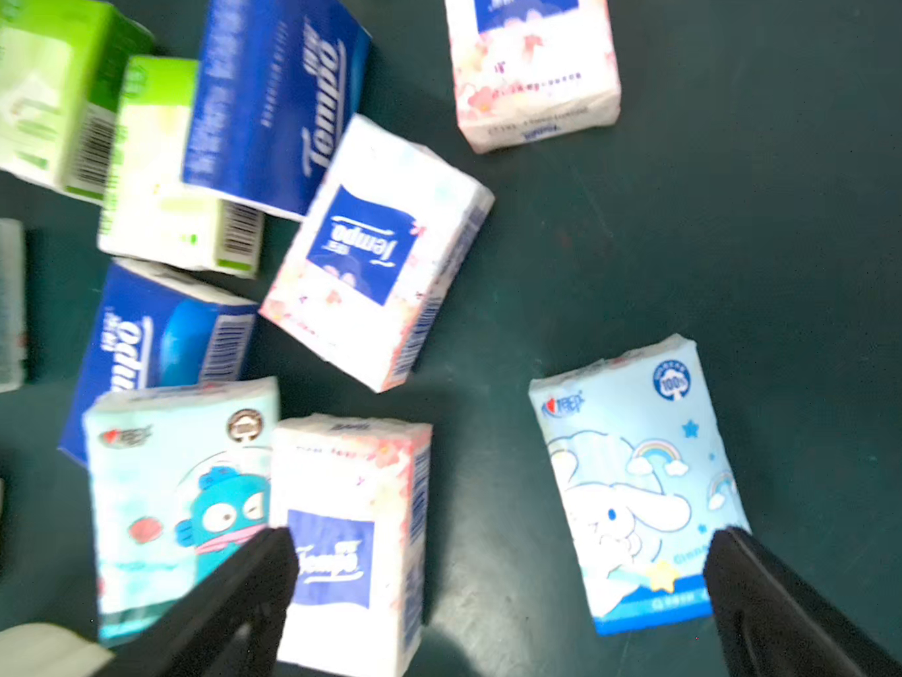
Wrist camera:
Counting items across the picture from one side, which side, right or left, should you count from for the light green packet at (62, 45) to be counted after the light blue cartoon packet at (642, 471)?
right

If a banner gradually covered the image from the bottom up, which of the light blue cartoon packet at (642, 471) or the light green packet at (62, 45) would be hidden first?
the light blue cartoon packet

In the camera image, which way does the gripper travel when it goes straight from the light blue cartoon packet at (642, 471) over to the light green packet at (62, 45): left or right?
left

